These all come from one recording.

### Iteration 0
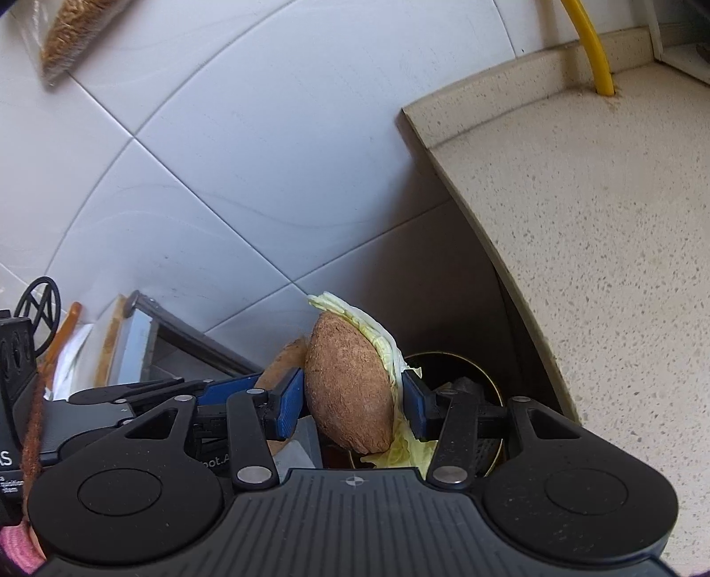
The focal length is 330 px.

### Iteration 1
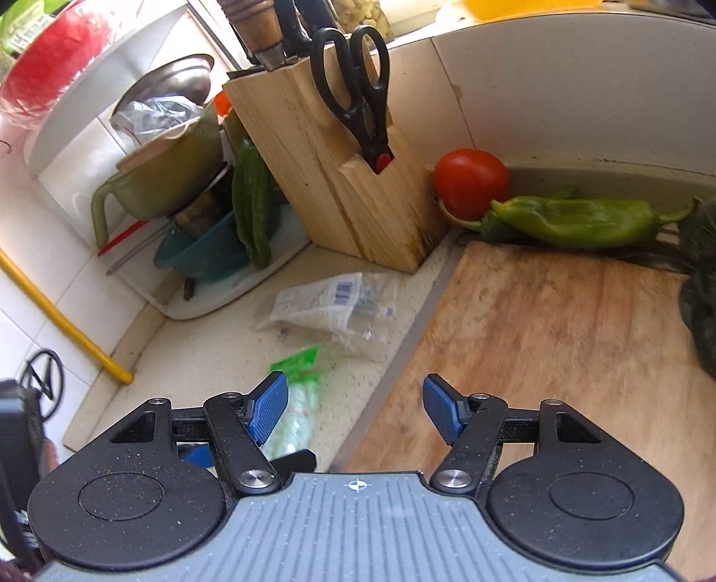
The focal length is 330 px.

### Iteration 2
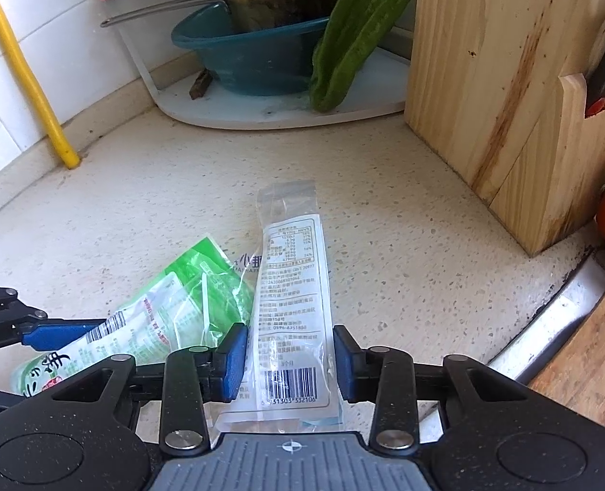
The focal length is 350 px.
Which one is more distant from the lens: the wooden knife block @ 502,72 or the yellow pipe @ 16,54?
The yellow pipe
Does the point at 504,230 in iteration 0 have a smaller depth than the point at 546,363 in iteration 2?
No
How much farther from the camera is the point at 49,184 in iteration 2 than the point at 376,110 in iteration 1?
136 millimeters
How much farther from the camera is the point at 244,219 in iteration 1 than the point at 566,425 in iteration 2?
297 millimeters
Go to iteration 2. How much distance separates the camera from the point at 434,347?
166 millimeters
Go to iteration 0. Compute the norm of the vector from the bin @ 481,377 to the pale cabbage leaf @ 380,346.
323 millimeters
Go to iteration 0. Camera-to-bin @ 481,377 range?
408 millimeters
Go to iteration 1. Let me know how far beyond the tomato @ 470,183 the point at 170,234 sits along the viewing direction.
232 millimeters
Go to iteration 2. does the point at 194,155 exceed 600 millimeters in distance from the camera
No
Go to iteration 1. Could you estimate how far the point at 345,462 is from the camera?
193 millimeters
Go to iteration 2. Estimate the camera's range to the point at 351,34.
218 millimeters
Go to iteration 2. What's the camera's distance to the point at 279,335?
139 millimeters
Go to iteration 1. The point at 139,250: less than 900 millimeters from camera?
Yes
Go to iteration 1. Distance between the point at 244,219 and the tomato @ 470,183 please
239 millimeters
